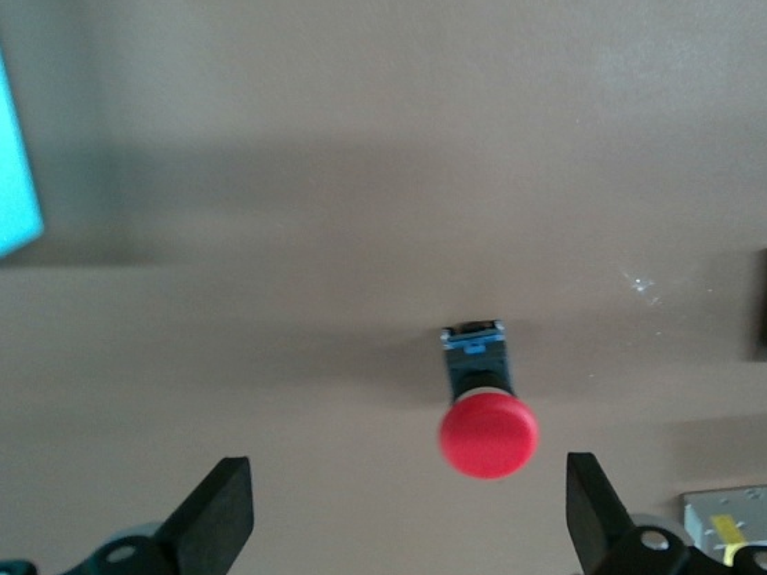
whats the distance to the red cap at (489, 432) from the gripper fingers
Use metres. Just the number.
0.047
